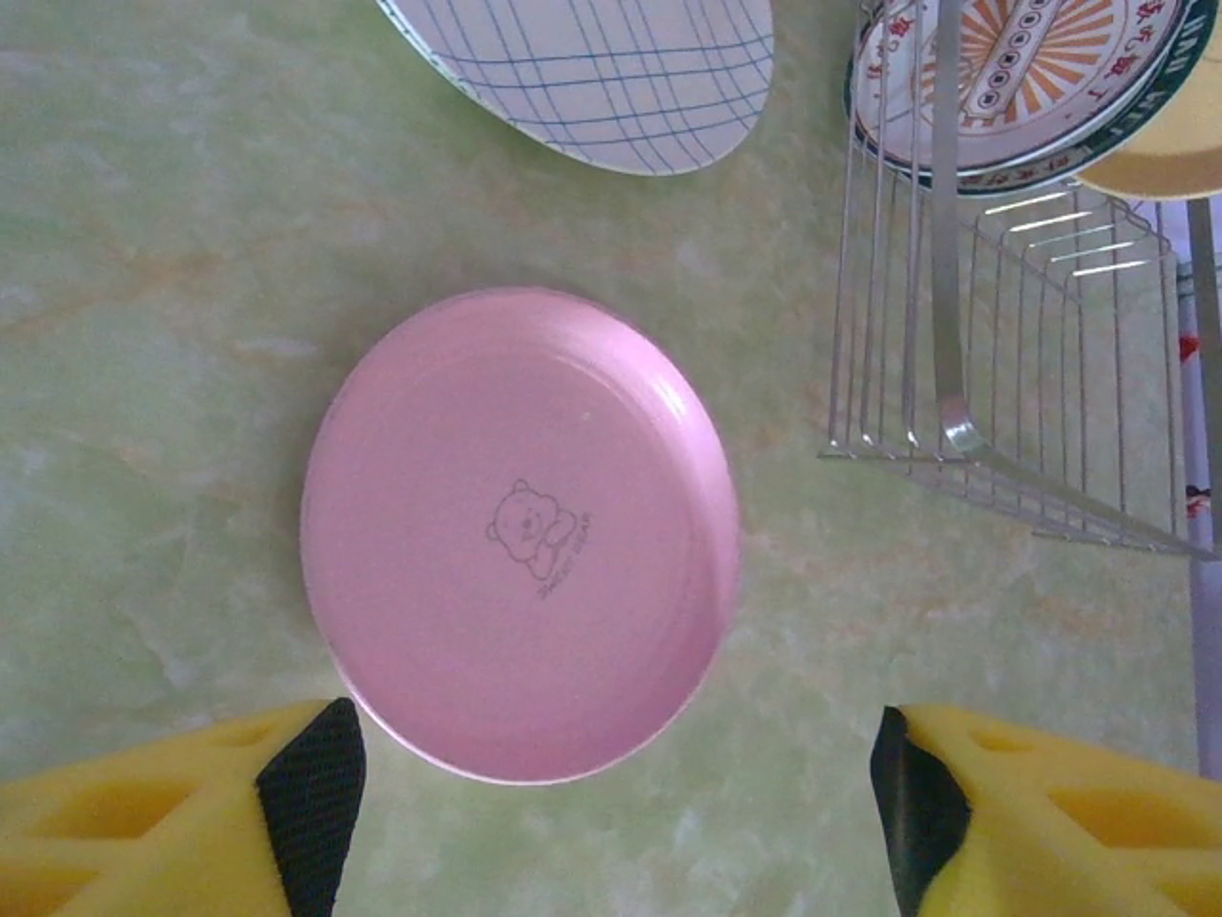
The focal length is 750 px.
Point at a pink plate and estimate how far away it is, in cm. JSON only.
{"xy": [520, 537], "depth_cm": 32.2}
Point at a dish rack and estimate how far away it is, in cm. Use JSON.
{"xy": [993, 365], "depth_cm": 56.0}
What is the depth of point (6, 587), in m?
0.229
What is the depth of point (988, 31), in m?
0.446
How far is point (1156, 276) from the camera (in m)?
0.759
